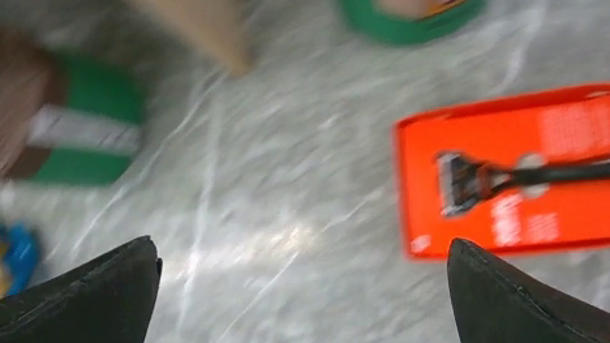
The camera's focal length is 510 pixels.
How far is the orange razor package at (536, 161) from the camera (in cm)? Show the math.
Physical size ≈ 10.5 cm
Edge pixels: (527, 94), (548, 250)
Apparent size = √((548 − 527)² + (250 − 94)²) = 157 px
Depth = focal length × physical size ÷ apparent size = 510 × 10.5 ÷ 157 = 34.1 cm
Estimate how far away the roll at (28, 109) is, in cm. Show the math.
Physical size ≈ 8.9 cm
Edge pixels: (3, 178), (50, 52)
Apparent size = √((50 − 3)² + (178 − 52)²) = 134 px
Depth = focal length × physical size ÷ apparent size = 510 × 8.9 ÷ 134 = 33.9 cm
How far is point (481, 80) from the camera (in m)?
0.37
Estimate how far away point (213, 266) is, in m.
0.40
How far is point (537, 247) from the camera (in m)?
0.34
